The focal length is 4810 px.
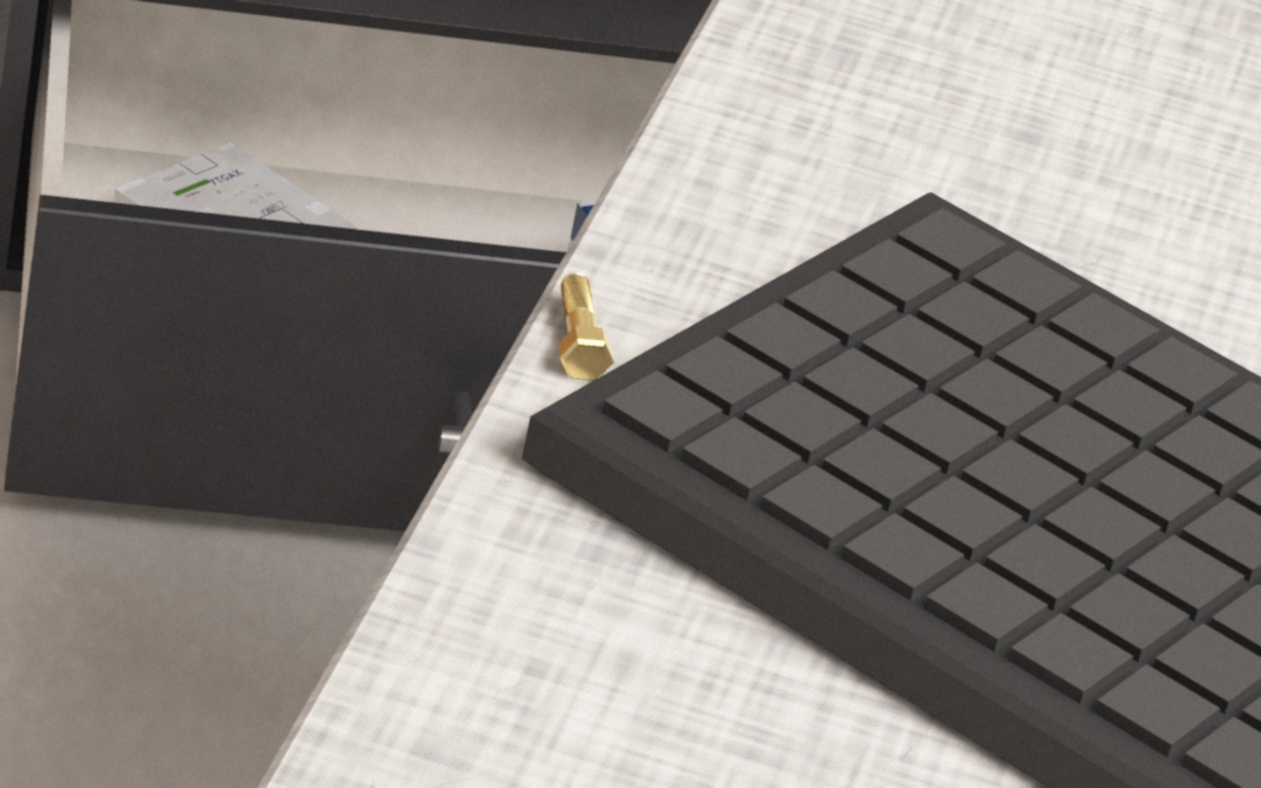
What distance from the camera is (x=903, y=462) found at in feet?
2.958

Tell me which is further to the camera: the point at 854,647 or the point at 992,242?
the point at 992,242

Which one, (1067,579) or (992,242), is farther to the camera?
(992,242)

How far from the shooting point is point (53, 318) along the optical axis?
1964 millimetres

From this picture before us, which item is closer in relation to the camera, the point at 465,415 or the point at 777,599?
the point at 777,599

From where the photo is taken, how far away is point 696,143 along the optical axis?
3.336 ft

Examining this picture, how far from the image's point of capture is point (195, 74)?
2.224 m

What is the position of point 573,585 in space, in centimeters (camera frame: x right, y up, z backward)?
(-1.0, -3.5, -88.1)

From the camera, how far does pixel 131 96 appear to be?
222.8cm

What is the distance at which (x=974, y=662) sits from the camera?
0.859 m

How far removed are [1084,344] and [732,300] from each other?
72 mm

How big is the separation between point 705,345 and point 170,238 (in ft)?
3.425

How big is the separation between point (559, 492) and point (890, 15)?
21.4 centimetres

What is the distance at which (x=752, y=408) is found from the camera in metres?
0.908

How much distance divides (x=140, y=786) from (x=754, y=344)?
100.4 centimetres

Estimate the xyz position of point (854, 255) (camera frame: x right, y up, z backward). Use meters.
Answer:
(0.045, 0.028, -0.964)

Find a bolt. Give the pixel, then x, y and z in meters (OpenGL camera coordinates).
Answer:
(583, 332), at (-0.009, 0.012, -0.933)

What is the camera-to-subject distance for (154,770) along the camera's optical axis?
1.901 metres
